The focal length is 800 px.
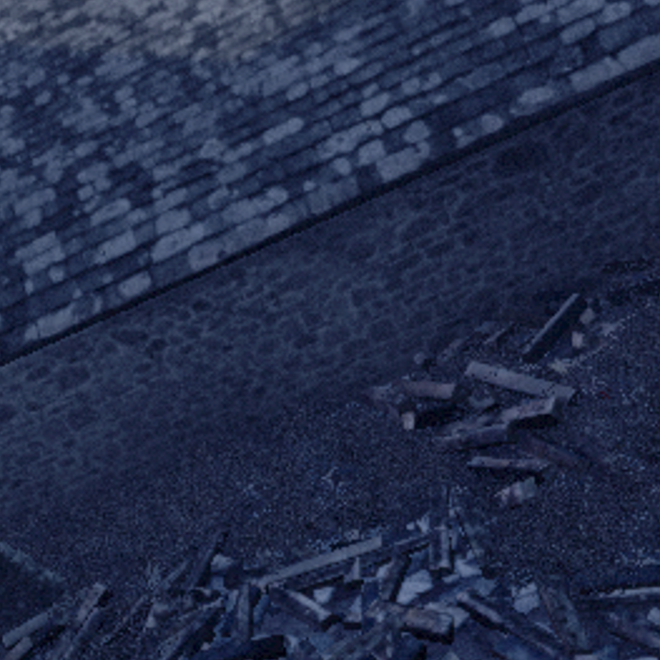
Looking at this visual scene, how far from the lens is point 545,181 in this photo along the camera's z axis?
11255mm

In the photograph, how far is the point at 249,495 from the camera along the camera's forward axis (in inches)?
423

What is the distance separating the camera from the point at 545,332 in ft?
36.3

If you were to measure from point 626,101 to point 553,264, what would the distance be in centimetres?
206

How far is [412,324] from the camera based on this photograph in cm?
1169

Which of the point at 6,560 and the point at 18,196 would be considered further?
the point at 18,196

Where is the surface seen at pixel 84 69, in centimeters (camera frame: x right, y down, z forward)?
(-359, -359, 1224)

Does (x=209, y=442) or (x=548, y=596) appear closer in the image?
(x=548, y=596)

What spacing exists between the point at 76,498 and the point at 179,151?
5.27m

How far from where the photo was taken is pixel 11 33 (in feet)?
41.7

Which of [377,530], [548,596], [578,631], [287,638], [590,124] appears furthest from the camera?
[590,124]

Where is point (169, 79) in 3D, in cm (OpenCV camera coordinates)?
(-229, -332, 1191)

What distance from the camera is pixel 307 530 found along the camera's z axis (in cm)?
926

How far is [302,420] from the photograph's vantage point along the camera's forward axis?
11.7 metres

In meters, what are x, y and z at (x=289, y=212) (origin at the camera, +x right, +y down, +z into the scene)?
(-0.56, -1.39, 10.81)

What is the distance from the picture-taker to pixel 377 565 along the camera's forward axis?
8461 millimetres

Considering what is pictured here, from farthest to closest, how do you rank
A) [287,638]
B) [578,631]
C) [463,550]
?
1. [463,550]
2. [287,638]
3. [578,631]

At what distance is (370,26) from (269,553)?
6996 mm

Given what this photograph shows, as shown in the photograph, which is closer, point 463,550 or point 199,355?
point 463,550

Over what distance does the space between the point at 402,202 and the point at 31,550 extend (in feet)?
22.9

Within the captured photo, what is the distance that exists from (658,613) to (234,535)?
15.6ft

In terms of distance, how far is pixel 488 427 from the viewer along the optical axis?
30.3 feet

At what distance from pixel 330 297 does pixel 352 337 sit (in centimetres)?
68
